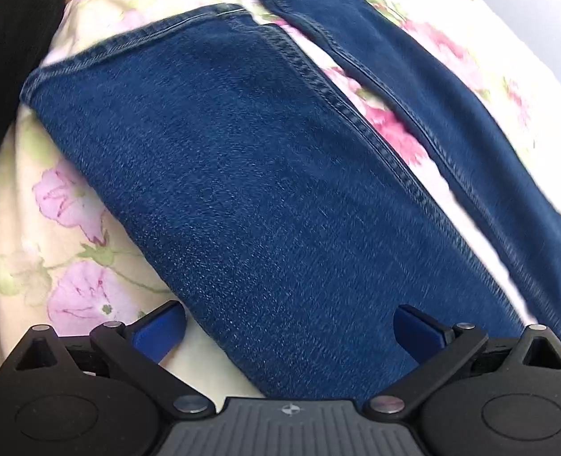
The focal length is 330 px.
range to pixel (444, 226): 8.2 in
true distance pixel (252, 128) to pixel (191, 455): 6.7 in
distance from camera to pixel (191, 455): 1.8 in
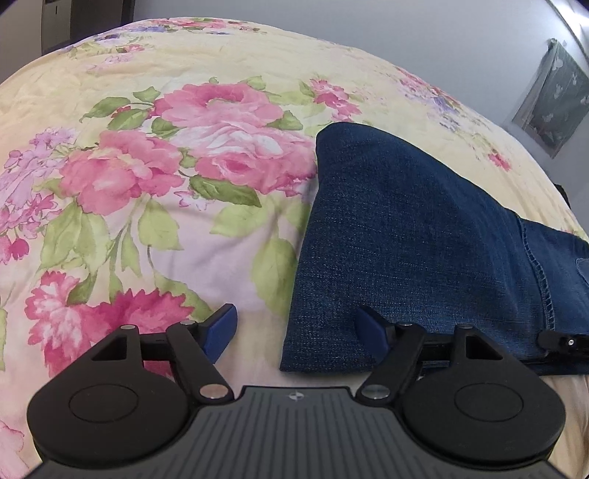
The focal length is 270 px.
range to pixel (358, 52): 29.5 in
true distance pixel (162, 107) to pixel (388, 391): 12.3 in
distance from camera to pixel (388, 391): 2.4 in
